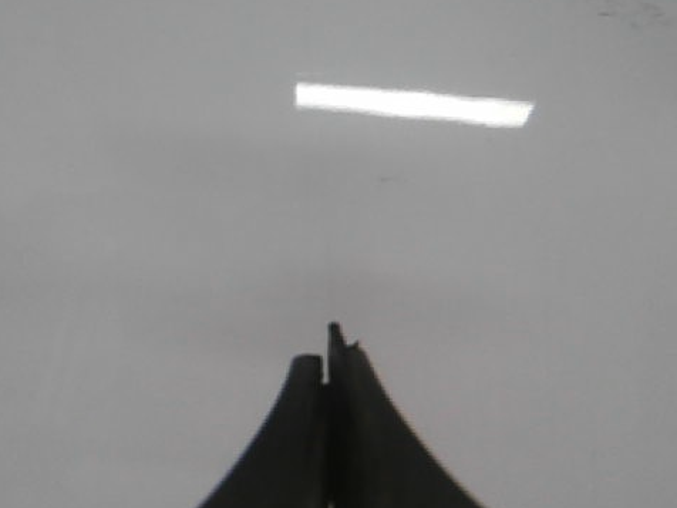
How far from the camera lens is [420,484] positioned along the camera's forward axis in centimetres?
7.7

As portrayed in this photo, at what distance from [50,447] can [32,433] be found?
0.49 inches

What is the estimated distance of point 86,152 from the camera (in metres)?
0.350

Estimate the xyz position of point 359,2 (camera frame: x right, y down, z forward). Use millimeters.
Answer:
(10, -120, 328)

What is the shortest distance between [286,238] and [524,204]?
120mm

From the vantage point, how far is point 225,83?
13.38 inches

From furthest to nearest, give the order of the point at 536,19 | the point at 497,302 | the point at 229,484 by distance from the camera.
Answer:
1. the point at 497,302
2. the point at 536,19
3. the point at 229,484

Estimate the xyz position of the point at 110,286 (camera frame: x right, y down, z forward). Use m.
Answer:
(-0.119, 0.017, 0.364)

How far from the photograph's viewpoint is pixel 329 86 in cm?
33.9

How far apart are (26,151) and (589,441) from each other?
324 mm

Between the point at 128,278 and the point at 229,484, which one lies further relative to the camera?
the point at 128,278

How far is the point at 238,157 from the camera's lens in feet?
1.142

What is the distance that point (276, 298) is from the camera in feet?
1.192

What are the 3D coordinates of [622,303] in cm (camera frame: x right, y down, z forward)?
(14.2, 2.5, 35.8)

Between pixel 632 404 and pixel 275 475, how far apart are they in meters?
0.333

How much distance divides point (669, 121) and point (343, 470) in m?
0.308

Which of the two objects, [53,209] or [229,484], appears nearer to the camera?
[229,484]

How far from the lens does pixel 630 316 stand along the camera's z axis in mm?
359

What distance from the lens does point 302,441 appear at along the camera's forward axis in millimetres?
86

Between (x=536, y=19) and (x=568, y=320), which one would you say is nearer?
(x=536, y=19)

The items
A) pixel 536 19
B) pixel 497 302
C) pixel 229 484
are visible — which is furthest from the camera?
pixel 497 302

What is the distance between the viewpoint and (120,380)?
1.224 feet

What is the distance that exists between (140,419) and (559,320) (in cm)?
22.4
